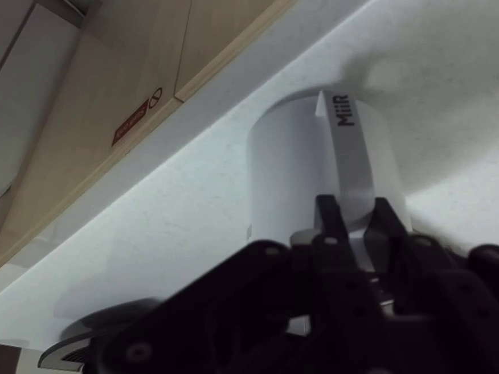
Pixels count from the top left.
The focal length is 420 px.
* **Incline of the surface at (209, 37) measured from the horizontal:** 89 degrees
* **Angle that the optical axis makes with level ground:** 34 degrees
